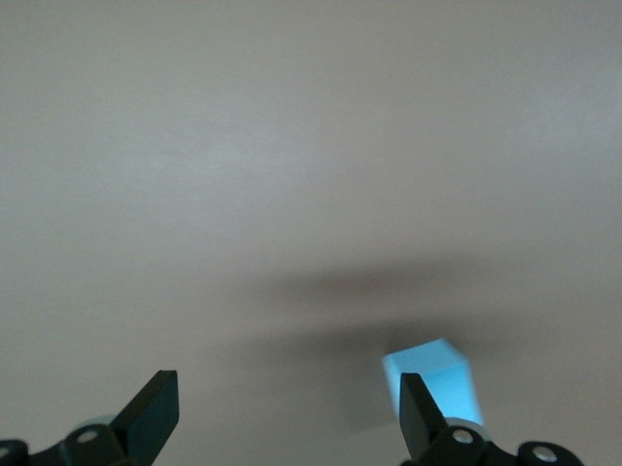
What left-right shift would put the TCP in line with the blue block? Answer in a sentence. Measured sideways from the fingers, the position of the blue block is 12.2 cm to the right.
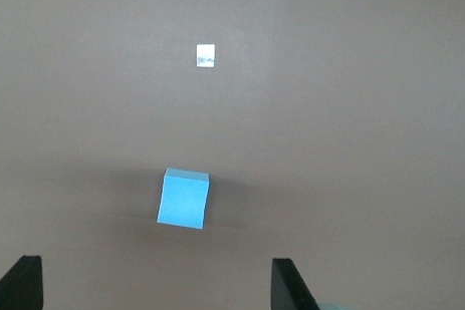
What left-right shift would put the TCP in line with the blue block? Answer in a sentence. Measured sideways from the fingers, the position of the blue block is 1.3 cm to the right.
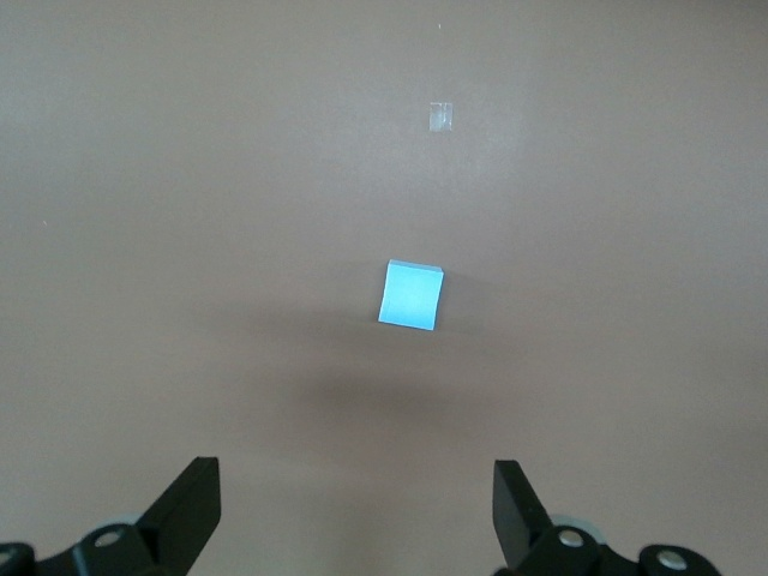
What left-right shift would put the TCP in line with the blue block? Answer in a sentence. Measured sideways from the fingers, the position of the blue block is 3.6 cm to the right.
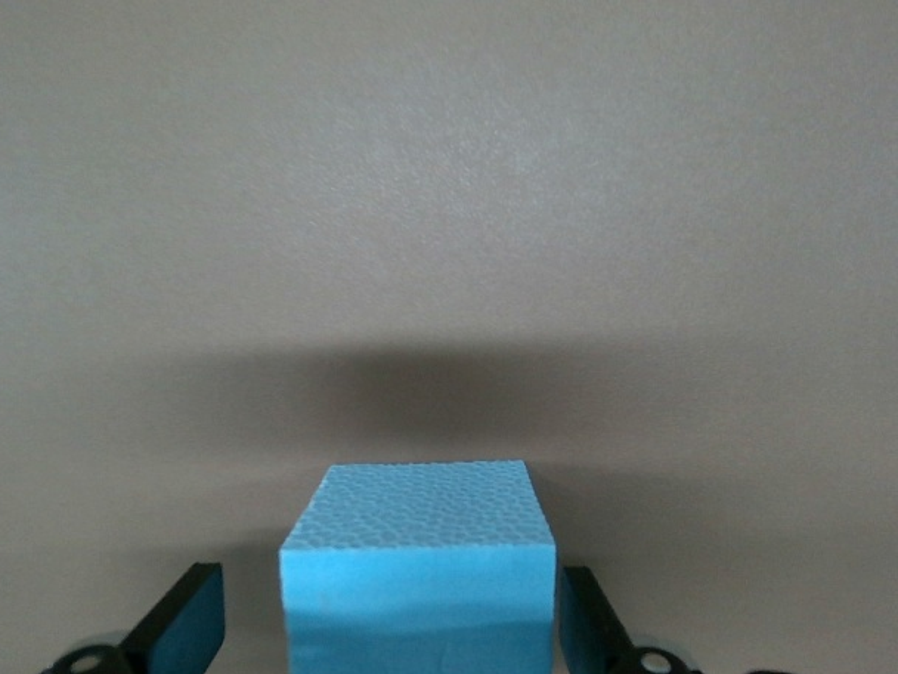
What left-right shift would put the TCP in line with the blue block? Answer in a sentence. Measured sideways from the fingers, the position of the blue block is 0.8 cm to the right.
